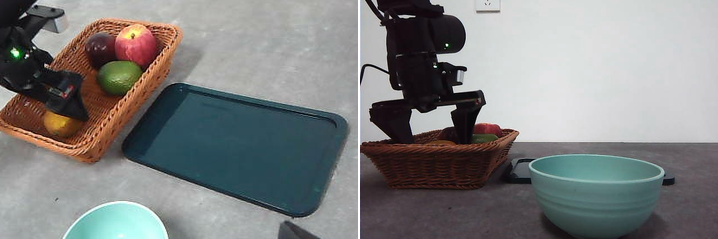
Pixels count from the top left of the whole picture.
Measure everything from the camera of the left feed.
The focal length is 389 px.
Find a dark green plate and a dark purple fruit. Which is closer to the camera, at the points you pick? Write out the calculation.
Dark green plate: at (236, 146), depth ≈ 51.5 cm
Dark purple fruit: at (100, 48), depth ≈ 64.2 cm
Compare the depths: 51.5 < 64.2
Closer to the camera: dark green plate
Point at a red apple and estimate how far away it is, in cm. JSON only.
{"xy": [136, 43], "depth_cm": 60.9}
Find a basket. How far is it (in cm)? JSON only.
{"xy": [103, 129], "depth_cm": 51.8}
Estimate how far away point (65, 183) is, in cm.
55.3
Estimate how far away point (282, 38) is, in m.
0.646
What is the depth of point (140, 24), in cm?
66.0
